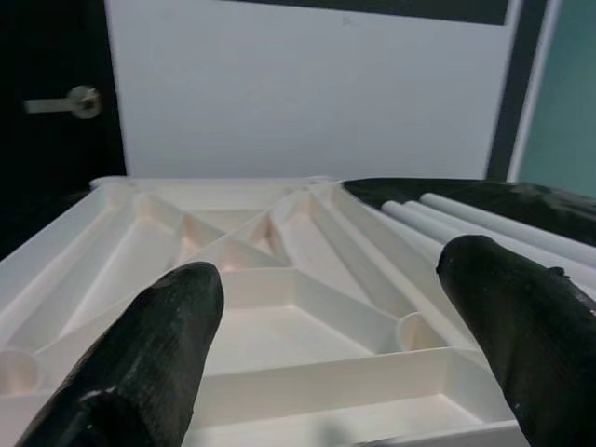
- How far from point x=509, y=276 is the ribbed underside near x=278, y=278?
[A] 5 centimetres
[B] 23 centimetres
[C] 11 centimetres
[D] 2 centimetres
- [B]
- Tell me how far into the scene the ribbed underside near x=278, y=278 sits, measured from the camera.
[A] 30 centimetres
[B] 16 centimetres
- [A]
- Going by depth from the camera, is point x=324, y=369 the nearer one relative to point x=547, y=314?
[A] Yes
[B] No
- [B]
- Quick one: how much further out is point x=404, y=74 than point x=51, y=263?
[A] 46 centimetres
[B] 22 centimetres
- [A]
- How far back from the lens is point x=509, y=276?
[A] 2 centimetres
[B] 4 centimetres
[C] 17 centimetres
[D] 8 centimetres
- [D]
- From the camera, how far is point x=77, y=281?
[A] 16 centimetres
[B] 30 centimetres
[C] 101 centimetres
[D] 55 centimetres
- [B]
